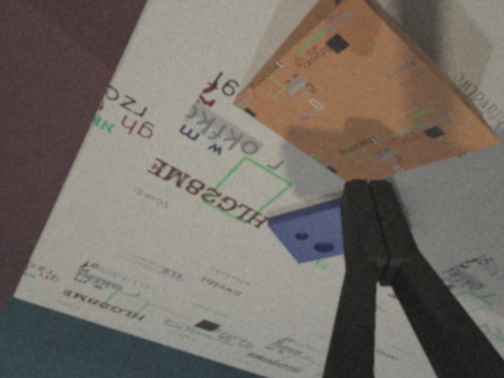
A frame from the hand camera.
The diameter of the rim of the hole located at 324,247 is 16 mm.
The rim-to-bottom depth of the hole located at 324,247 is 6 mm.
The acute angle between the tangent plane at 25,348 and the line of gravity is 0°.
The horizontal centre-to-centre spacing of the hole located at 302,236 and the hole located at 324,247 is 22 mm.
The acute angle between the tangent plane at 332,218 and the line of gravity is 90°.
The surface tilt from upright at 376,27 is 69°.
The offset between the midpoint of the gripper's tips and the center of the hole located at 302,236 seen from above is 118 mm.
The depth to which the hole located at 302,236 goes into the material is 4 mm.
